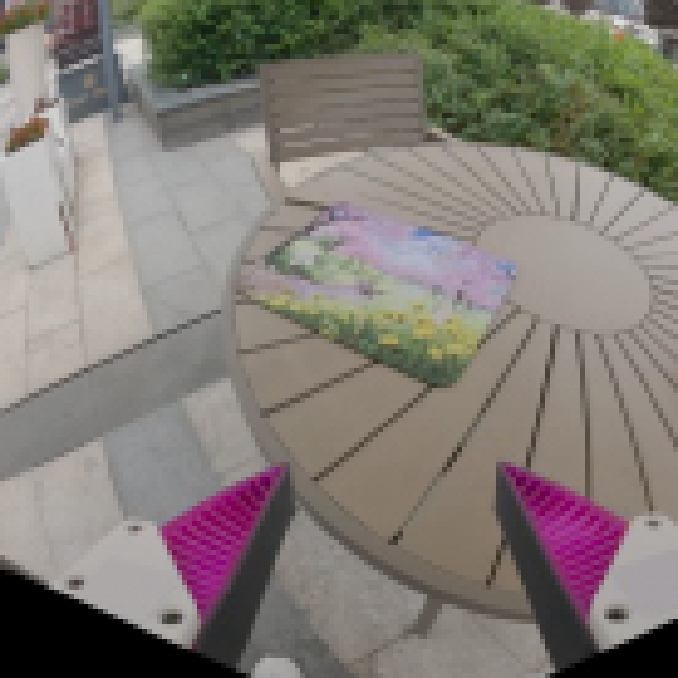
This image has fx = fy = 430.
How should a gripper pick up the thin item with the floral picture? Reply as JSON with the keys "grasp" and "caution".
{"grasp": "pinch it by one edge or corner", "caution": "it lies flat, so lift an edge gently and avoid scraping the tabletop"}
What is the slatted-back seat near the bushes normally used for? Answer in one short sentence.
It is used for sitting on.
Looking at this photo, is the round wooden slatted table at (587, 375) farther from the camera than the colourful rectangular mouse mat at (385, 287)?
No.
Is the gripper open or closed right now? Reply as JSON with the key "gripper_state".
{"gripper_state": "open"}
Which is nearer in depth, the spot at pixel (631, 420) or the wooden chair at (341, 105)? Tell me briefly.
The spot at pixel (631, 420) is closer to the camera.
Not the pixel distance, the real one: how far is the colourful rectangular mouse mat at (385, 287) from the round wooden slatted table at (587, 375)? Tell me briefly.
It's about 9.2 in.
